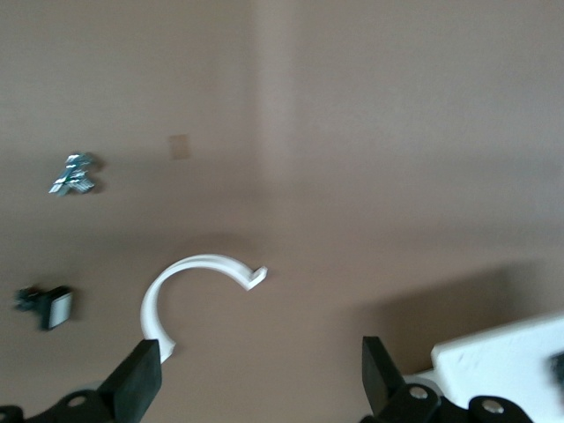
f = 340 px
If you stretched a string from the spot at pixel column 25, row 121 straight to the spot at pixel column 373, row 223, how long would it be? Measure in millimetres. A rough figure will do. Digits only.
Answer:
445
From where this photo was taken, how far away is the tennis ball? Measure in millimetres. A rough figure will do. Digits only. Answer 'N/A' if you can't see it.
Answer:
N/A
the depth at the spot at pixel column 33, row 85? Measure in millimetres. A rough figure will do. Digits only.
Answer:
392
